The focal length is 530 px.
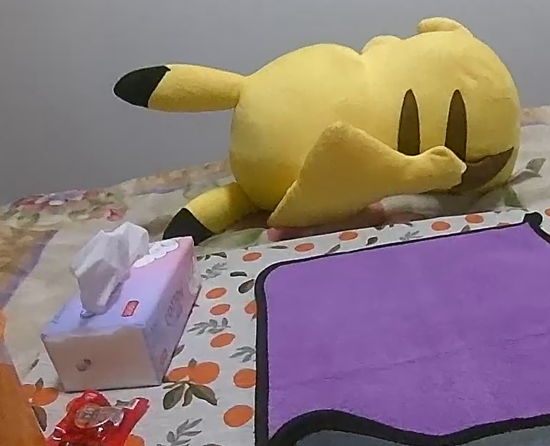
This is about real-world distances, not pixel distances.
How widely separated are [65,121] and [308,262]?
1.462 meters

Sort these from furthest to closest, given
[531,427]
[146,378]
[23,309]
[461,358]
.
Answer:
[23,309]
[146,378]
[461,358]
[531,427]

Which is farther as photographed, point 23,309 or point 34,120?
point 34,120

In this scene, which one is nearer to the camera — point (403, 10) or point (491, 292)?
point (491, 292)

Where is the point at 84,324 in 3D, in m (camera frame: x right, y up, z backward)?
(-0.142, -0.070, -0.367)

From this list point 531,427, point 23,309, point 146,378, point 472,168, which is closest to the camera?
point 531,427

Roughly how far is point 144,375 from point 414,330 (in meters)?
0.204

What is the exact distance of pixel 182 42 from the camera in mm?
1616

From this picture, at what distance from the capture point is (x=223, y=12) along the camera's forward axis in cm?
158.2

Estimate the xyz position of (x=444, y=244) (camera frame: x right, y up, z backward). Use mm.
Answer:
(165, -18, -498)

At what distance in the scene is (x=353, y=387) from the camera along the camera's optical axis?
32.5cm

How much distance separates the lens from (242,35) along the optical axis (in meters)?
1.611

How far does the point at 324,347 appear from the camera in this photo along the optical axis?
376mm

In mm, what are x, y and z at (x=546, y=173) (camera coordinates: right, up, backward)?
(386, 86, -690)

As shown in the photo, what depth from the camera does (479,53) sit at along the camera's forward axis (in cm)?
62.2

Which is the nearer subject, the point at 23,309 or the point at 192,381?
the point at 192,381

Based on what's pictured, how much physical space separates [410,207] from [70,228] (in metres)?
0.522

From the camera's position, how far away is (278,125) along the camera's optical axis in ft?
2.019

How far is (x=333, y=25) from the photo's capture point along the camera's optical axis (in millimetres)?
1596

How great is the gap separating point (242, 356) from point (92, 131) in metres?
1.514

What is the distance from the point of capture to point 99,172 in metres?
1.768

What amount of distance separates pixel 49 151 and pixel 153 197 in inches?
41.11

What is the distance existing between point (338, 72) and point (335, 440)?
19.65 inches
